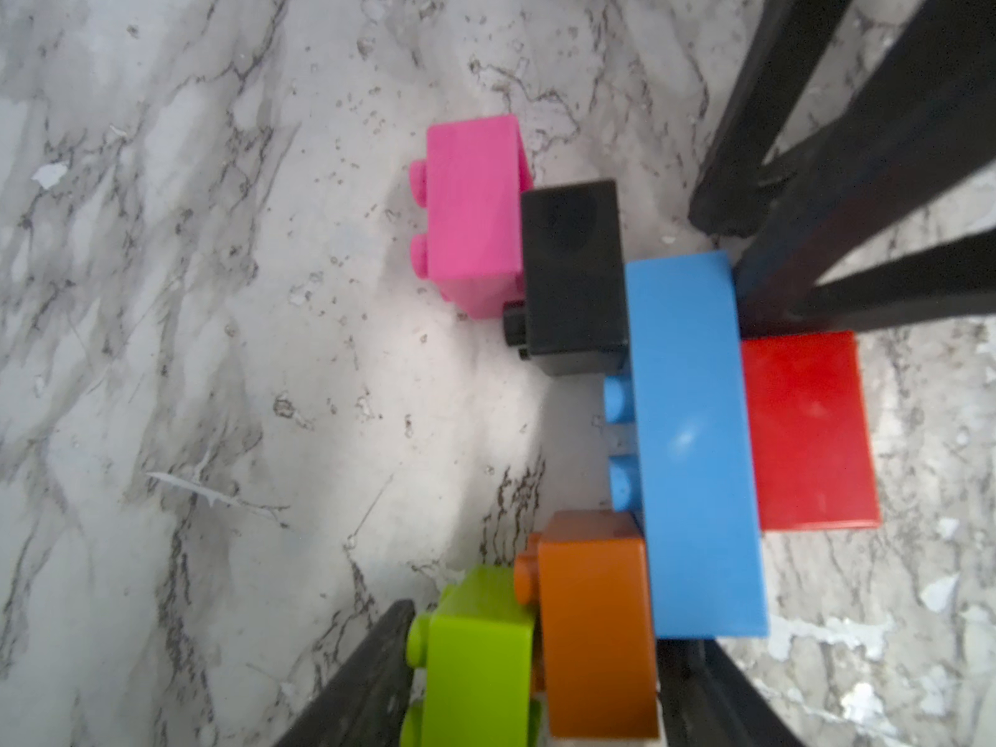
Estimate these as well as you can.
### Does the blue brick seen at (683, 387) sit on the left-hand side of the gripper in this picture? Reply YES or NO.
NO

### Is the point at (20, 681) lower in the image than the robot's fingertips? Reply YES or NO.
YES

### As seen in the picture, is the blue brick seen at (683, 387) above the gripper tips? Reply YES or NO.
YES

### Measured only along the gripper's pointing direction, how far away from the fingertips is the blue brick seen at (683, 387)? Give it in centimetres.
0.5 centimeters

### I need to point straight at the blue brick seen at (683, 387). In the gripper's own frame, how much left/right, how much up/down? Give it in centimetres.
2.7 centimeters right; 5.3 centimeters up

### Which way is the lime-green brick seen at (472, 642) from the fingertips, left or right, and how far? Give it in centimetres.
1.1 centimeters left

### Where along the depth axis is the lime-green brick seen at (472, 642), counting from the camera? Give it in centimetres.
7.7 centimeters

